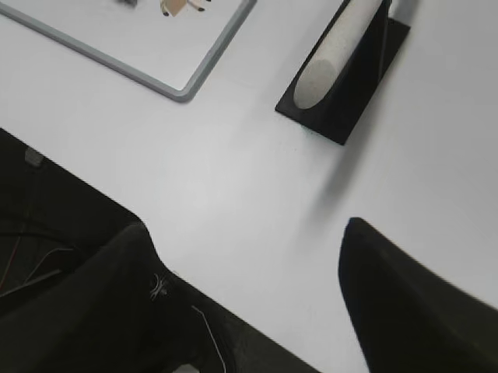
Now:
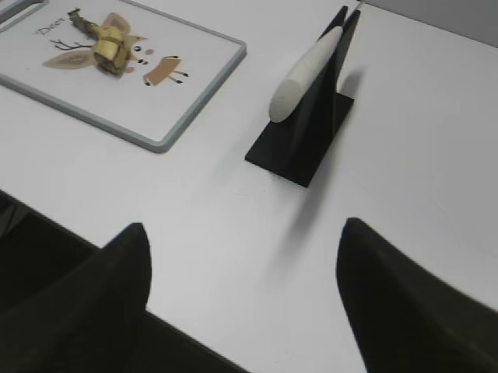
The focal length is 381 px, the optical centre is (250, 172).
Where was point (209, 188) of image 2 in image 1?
[236, 145]
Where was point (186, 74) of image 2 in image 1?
[209, 1]
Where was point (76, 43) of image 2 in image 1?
out of view
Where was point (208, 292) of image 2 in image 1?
[235, 259]
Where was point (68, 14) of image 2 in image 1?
out of view
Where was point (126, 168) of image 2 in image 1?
[148, 121]
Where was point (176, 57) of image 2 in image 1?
out of view
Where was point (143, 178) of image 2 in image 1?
[166, 133]
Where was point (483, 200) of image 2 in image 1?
out of view
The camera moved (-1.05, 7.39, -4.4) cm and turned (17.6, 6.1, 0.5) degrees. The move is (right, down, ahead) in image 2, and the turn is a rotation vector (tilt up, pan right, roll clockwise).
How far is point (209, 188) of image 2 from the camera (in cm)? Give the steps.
Same point in image 1: (236, 145)
Lens distortion: small
With the camera's turn undone = (236, 145) rotated by (-17.6, -6.1, -0.5) degrees = (194, 265)
Disparity in y = 265 - 188 = 77 px
Pixels from centre = 265 - 172 = 93 px
Depth = (focal length * move down - pixels from centre * move ahead) / disparity = (381 * 7.39 - 93 * (-4.4)) / 77 = (2815.59 - (-409.2)) / 77 = 3224.79 / 77 = 41.9 cm
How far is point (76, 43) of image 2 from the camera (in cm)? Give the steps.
Same point in image 1: out of view, so can't triangulate
Estimated depth ≈ 52.7 cm
